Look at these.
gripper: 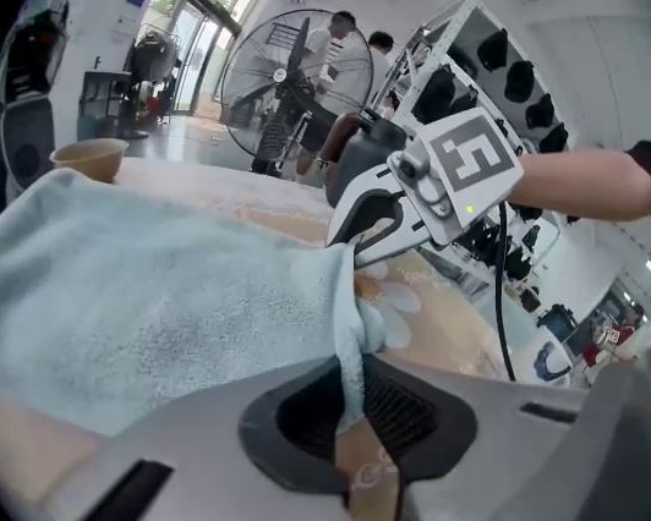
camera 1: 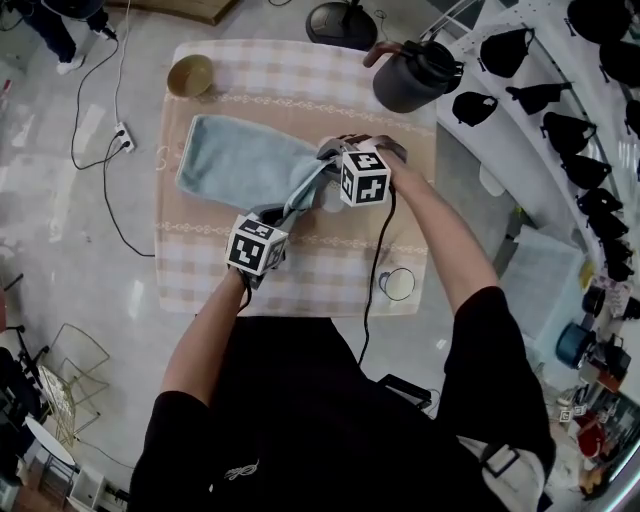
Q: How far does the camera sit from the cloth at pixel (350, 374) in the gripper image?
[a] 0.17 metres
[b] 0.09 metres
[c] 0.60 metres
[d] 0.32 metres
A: [b]
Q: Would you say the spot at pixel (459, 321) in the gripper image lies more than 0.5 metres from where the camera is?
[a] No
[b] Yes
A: [a]
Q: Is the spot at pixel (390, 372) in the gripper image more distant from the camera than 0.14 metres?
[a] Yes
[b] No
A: [b]
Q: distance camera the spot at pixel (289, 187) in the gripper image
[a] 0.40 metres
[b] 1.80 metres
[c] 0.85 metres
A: [a]
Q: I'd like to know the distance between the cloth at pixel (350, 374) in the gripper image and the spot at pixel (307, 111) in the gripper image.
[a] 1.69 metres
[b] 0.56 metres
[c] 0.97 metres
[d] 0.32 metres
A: [c]
